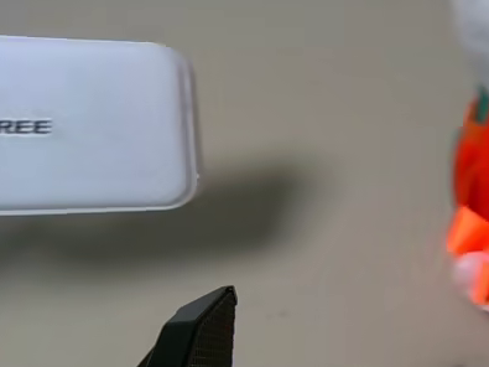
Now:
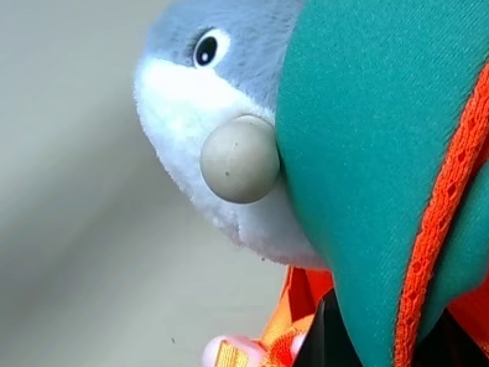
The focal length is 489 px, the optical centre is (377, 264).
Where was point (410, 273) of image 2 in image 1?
moved
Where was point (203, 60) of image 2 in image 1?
out of view
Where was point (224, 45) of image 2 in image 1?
out of view
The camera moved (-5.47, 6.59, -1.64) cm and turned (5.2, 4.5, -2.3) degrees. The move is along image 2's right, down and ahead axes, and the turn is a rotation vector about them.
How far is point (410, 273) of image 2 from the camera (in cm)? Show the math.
Same point in image 1: it moved, so can't triangulate
Estimated depth ≈ 7.9 cm
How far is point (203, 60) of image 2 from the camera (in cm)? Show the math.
Same point in image 1: out of view, so can't triangulate
Estimated depth ≈ 9.8 cm
